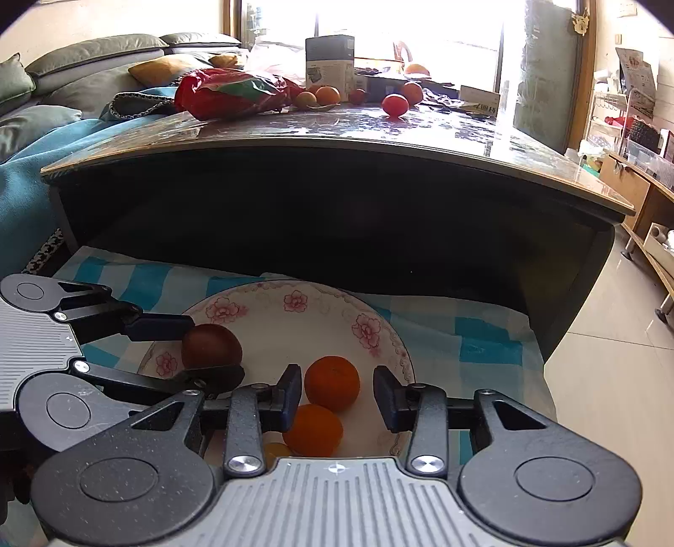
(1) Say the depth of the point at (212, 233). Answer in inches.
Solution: 10.2 inches
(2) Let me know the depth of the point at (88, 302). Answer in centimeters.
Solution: 13.8 centimeters
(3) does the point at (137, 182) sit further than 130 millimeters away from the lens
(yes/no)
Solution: Yes
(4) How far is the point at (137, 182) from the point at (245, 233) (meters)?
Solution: 0.123 meters
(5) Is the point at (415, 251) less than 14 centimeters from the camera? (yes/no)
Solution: No
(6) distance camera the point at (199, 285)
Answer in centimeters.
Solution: 26.8 centimeters
